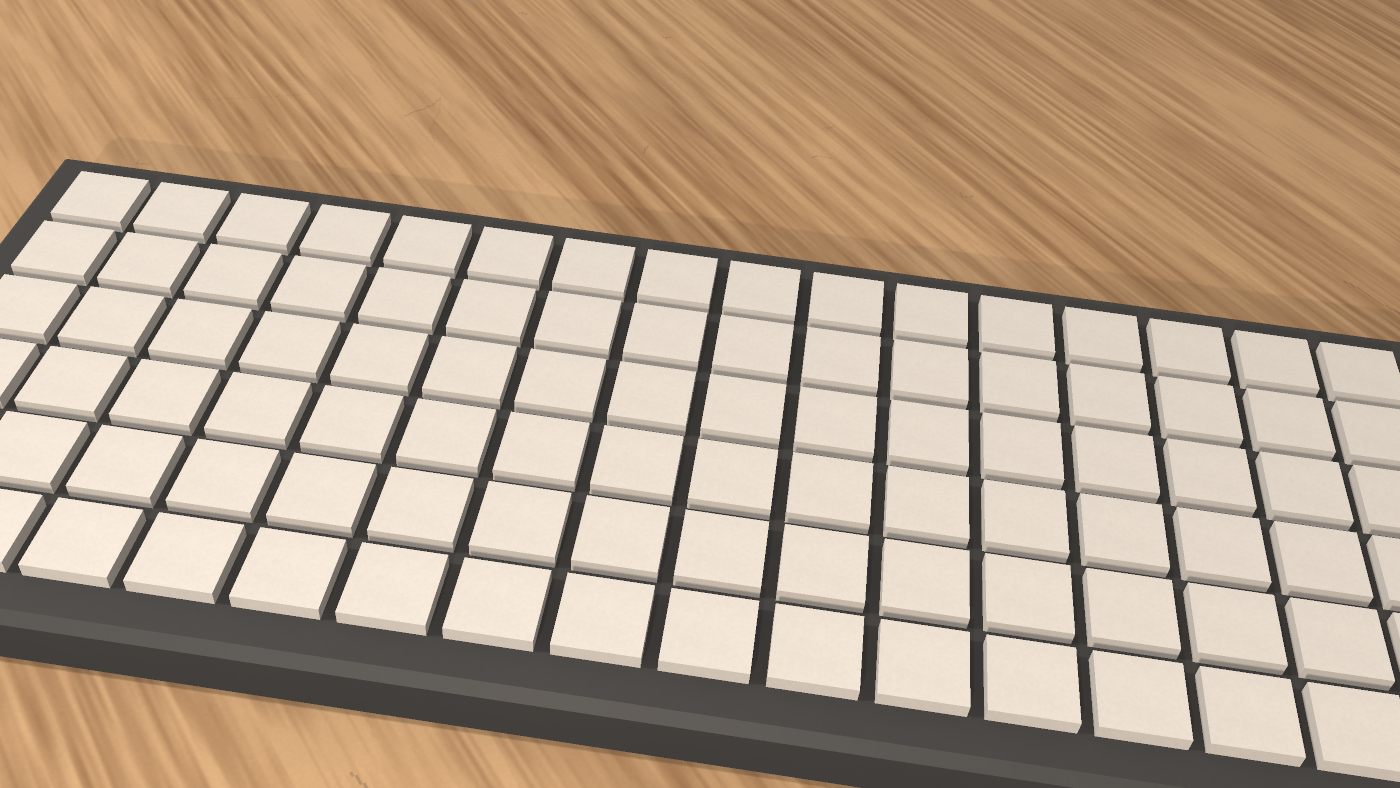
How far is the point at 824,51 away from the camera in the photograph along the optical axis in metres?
0.429

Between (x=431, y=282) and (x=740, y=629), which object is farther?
(x=431, y=282)

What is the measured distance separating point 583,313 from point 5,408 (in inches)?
4.59

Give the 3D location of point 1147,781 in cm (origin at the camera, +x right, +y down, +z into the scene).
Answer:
(7.5, 6.5, 24.3)

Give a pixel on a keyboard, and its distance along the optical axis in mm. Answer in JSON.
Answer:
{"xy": [691, 496], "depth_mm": 278}

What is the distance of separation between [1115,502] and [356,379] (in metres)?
0.153

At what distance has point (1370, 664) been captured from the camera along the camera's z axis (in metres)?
0.261

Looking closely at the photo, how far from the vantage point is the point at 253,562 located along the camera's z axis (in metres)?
0.259

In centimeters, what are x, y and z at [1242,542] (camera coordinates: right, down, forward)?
(10.5, 2.9, 27.9)

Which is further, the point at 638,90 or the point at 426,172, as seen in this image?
the point at 638,90

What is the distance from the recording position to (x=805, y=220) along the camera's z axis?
370mm

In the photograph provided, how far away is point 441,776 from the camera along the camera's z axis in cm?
25.0

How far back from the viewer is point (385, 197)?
1.196 feet

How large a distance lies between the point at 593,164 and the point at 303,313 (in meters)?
0.101

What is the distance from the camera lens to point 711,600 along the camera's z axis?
10.25 inches

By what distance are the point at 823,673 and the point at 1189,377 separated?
4.67 inches

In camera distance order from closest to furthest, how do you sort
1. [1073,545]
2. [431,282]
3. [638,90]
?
[1073,545], [431,282], [638,90]

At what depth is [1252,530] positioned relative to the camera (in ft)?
0.924
